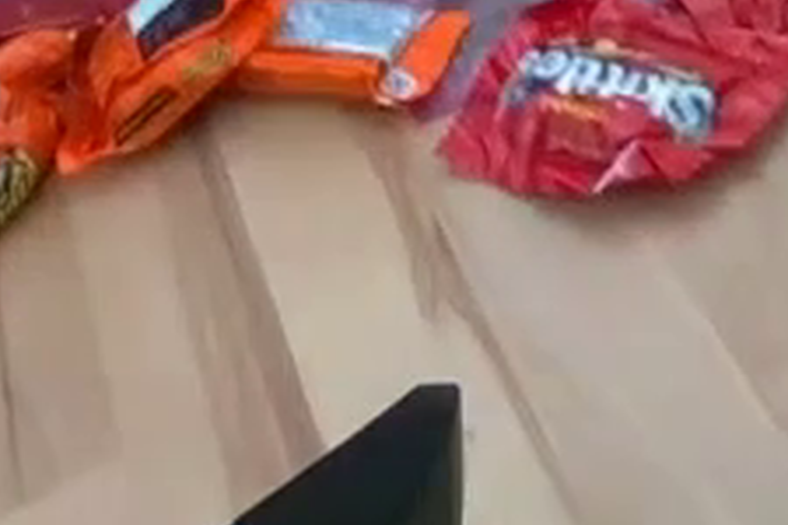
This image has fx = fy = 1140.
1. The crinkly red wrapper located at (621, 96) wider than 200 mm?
No
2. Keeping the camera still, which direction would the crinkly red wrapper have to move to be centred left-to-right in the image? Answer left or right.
left
